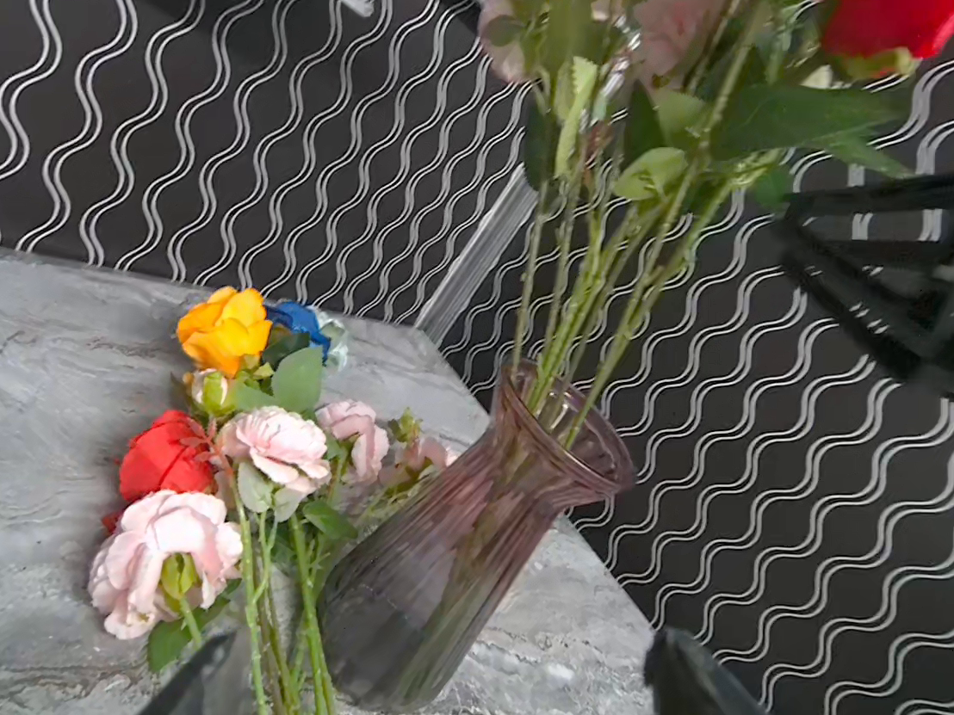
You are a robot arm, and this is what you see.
(1) Which one, the ribbed smoky-pink vase or the pale pink bloom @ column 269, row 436, is not the leftmost of the two?
Solution: the ribbed smoky-pink vase
(2) In image terms, which way, left or right, should the gripper shift to go from the pale pink bloom over to the ribbed smoky-pink vase?
Solution: right
(3) A horizontal line sweeps up the photo from the bottom edge. Which of the ribbed smoky-pink vase or the pale pink bloom does it touch first?
Solution: the ribbed smoky-pink vase
